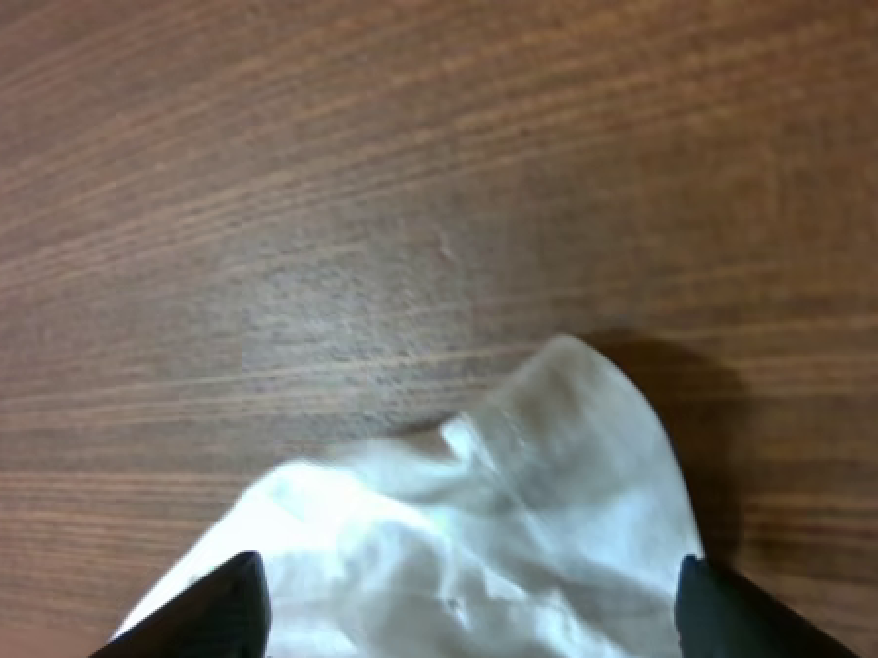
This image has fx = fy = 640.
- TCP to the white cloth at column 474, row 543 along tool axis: 0.8 inches
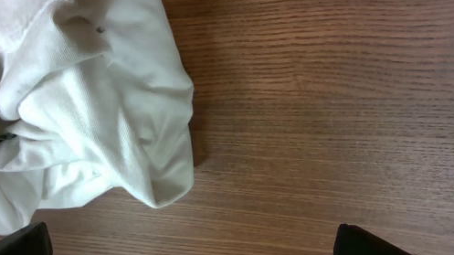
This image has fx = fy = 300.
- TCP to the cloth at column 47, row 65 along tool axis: 2.5 inches
